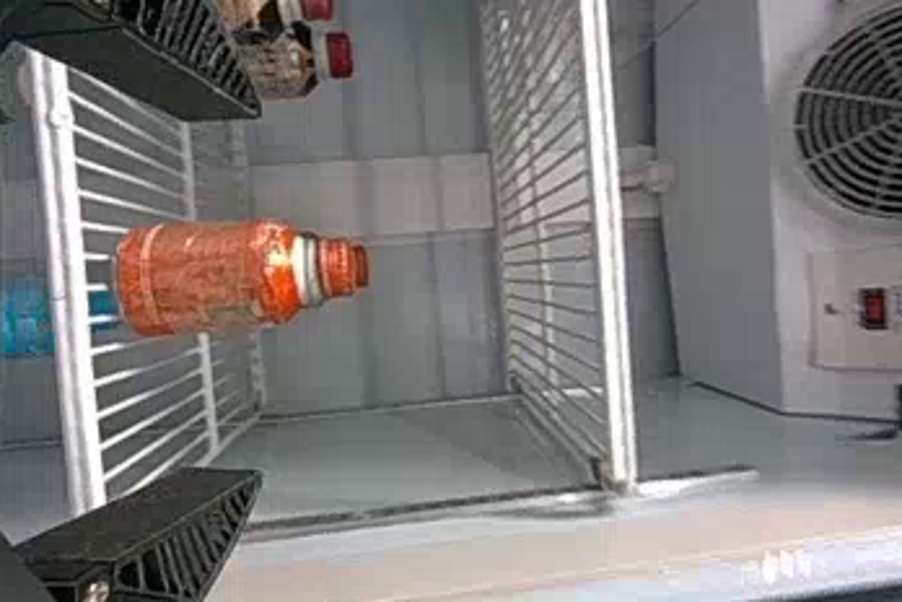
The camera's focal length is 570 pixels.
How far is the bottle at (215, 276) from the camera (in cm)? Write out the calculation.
Physical size ≈ 13.4 cm
Edge pixels: (117, 283), (357, 266)
Size in the image = √((357 − 117)² + (283 − 266)²) = 241 px
Distance from the camera = focal length × physical size ÷ size in the image = 570 × 13.4 ÷ 241 = 31.7 cm
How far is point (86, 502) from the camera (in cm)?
28.3
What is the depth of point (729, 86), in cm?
50.9
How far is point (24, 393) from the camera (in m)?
0.607
